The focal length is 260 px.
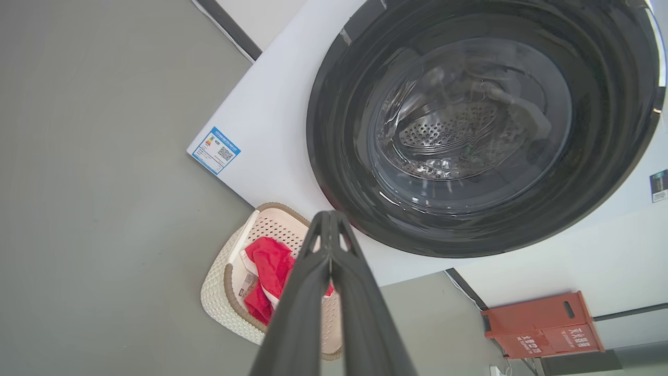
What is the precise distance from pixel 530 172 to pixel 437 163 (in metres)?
0.161

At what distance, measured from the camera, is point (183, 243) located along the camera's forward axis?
1.650 ft

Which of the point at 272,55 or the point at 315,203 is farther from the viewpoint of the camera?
the point at 315,203

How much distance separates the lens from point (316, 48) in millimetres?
395

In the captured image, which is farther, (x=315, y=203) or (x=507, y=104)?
(x=315, y=203)

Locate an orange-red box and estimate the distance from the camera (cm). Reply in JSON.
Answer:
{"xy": [543, 326], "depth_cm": 166.2}

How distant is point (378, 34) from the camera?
339 millimetres

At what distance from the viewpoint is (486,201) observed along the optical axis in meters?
0.511

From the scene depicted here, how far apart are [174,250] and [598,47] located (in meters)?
0.723

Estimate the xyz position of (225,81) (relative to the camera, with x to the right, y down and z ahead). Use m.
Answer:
(-0.333, -0.365, 0.787)

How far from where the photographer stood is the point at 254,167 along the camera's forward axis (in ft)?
1.852

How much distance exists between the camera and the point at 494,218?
19.85 inches

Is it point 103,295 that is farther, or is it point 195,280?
point 195,280

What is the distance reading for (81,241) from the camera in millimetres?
389

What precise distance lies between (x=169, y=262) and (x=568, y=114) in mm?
710

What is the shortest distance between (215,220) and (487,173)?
1.909 ft

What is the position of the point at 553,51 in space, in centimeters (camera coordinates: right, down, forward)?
(29.1, -19.4, 32.2)

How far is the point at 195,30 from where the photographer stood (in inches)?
30.58
